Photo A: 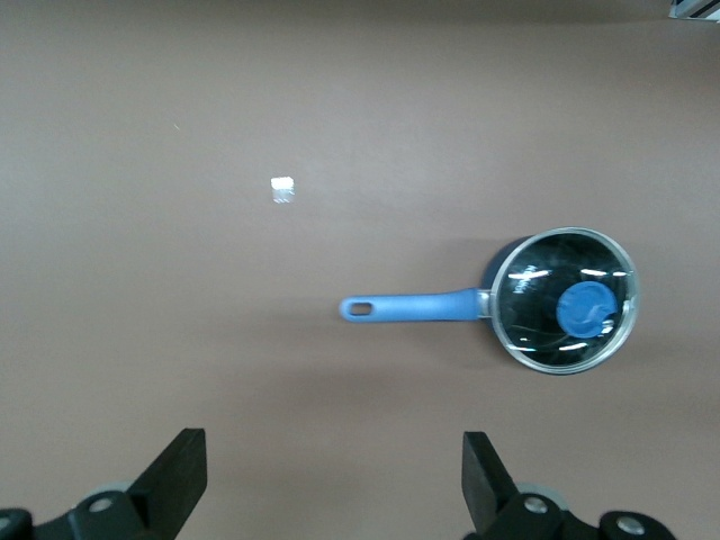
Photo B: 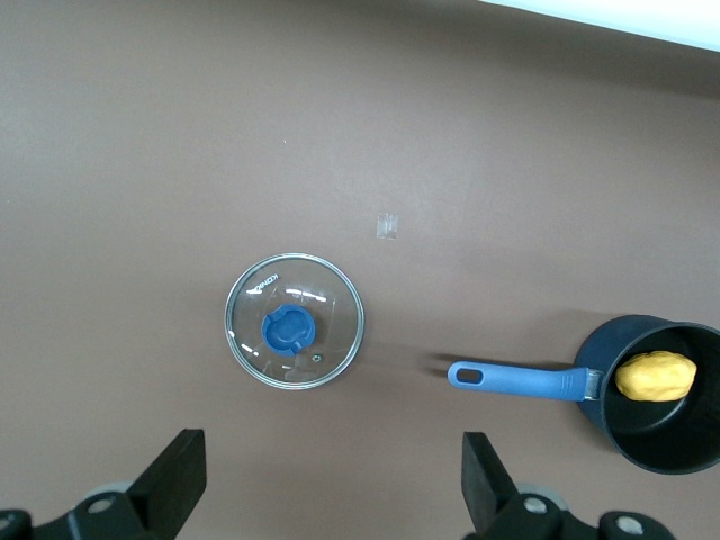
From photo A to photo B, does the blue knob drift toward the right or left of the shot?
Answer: Left.
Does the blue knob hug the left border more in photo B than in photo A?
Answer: Yes.
